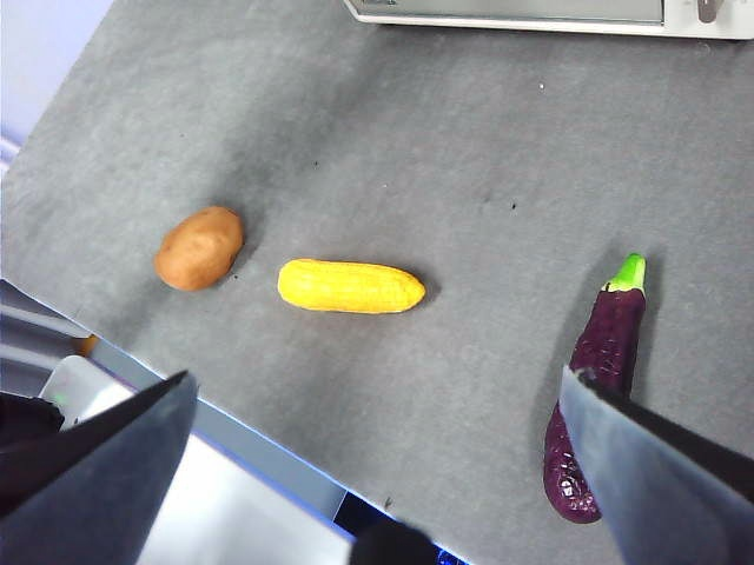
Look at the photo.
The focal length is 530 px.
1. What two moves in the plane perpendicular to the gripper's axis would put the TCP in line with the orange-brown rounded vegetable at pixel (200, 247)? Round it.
Left by 17 centimeters; down by 8 centimeters
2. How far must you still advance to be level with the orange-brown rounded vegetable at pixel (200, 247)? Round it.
36 centimeters
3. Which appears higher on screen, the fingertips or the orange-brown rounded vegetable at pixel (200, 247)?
The orange-brown rounded vegetable at pixel (200, 247)
